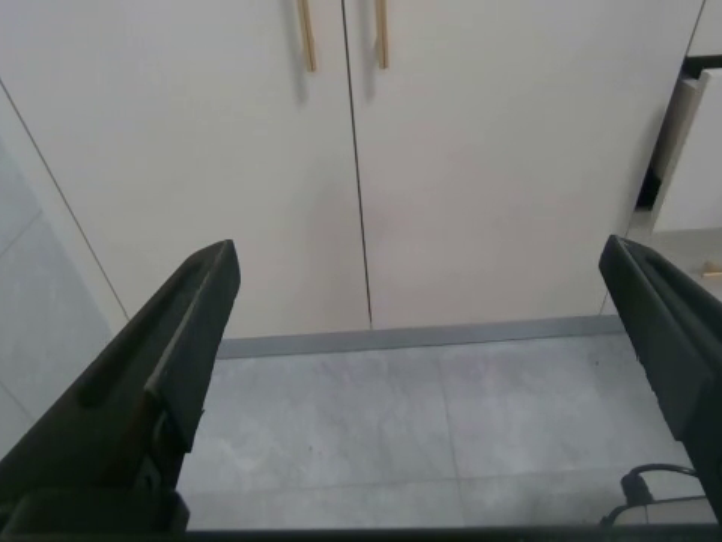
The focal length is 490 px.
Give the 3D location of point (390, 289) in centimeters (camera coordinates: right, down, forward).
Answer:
(4.9, 3.2, 81.7)

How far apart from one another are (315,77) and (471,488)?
63.9 centimetres

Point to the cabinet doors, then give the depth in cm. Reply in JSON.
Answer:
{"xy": [364, 136], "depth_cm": 63.7}

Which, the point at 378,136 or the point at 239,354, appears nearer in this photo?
the point at 378,136

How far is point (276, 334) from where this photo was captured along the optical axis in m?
0.88

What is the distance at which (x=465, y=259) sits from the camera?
772mm

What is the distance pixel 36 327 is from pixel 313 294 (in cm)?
38.7

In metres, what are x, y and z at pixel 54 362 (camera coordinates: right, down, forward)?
(-0.431, 0.129, 0.702)

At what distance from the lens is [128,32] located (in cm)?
55.1

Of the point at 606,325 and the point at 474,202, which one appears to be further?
the point at 606,325

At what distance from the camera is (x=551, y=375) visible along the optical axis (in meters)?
0.90

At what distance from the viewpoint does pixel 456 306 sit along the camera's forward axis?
84.2 cm

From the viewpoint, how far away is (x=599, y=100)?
603 millimetres

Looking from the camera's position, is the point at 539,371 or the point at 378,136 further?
the point at 539,371

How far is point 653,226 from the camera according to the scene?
0.70 m

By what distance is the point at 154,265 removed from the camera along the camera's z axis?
2.517 ft

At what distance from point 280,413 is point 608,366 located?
0.62 meters

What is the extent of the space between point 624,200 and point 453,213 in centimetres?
25.5
